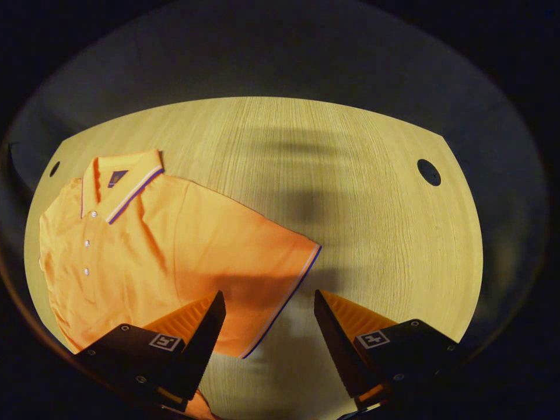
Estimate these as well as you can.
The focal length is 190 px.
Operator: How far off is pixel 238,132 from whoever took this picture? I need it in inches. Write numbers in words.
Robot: eight inches
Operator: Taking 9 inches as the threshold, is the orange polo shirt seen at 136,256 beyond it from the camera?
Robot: no
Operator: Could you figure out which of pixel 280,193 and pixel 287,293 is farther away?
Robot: pixel 280,193
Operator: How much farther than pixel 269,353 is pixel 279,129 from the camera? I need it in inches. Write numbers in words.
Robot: four inches
